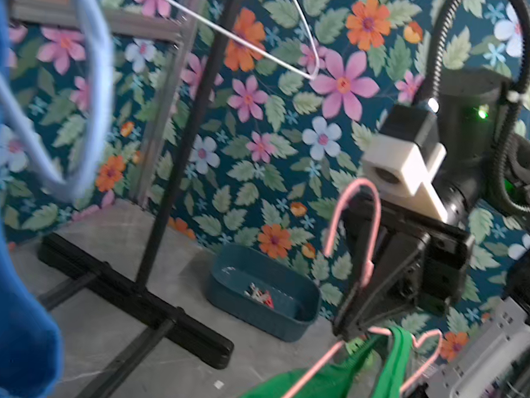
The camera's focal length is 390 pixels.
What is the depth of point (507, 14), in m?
0.75
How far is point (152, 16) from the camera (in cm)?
78.9
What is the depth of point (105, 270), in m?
0.72
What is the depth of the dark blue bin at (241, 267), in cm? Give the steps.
Physical size ≈ 26.0 cm
Edges: (212, 266), (315, 318)
Size in pixels = √((315 − 212)² + (318 − 266)²) = 115 px
Depth = focal length × physical size ÷ size in pixels = 390 × 26.0 ÷ 115 = 88.2 cm
